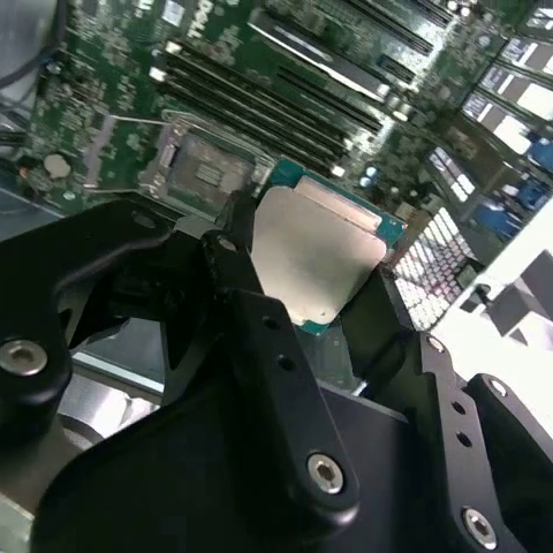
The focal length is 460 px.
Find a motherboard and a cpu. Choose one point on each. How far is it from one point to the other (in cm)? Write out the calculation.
Motherboard: at (290, 69), depth ≈ 32.8 cm
Cpu: at (319, 259), depth ≈ 14.4 cm
Difference in the image plane ≈ 14.3 cm
Depth difference = 32.8 - 14.4 = 18.4 cm
Distance = sqrt(difference in the image plane^2 + depth difference^2) = sqrt(14.3^2 + 18.4^2) = 23.3 cm
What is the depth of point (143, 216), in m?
0.105
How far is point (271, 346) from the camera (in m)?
0.079
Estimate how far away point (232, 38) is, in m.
0.320
